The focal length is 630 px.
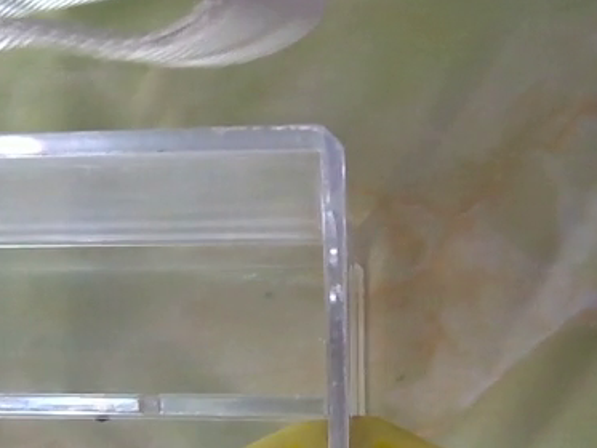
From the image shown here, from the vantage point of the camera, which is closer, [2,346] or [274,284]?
[274,284]

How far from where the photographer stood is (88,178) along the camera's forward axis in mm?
144

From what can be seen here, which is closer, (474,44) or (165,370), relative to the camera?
(474,44)

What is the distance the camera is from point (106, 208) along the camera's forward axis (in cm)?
14.7

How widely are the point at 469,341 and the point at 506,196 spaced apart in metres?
0.031

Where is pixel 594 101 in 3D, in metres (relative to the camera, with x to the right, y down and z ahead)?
(0.058, -0.024, 0.118)

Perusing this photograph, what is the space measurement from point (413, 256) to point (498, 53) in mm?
45

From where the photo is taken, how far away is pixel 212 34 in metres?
0.085

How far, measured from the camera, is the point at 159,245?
0.147 metres

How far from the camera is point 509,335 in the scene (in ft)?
0.411

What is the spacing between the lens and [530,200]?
4.83 inches

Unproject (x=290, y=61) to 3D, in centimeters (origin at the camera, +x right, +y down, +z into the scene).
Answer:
(-0.2, -3.5, 13.5)

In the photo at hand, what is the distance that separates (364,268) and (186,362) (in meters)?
0.048

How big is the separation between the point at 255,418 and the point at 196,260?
38mm

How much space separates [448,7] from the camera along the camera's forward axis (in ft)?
0.410

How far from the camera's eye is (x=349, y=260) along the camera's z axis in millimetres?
134

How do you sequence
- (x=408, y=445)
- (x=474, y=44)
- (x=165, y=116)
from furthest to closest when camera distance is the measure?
(x=165, y=116) → (x=474, y=44) → (x=408, y=445)

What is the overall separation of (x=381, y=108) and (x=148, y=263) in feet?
0.213

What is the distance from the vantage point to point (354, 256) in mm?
133

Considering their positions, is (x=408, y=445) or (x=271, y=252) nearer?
(x=408, y=445)

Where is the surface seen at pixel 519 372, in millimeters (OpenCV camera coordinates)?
(45, 30, 125)

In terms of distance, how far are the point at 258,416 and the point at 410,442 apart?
67 mm

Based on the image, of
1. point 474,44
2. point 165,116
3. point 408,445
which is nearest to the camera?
point 408,445
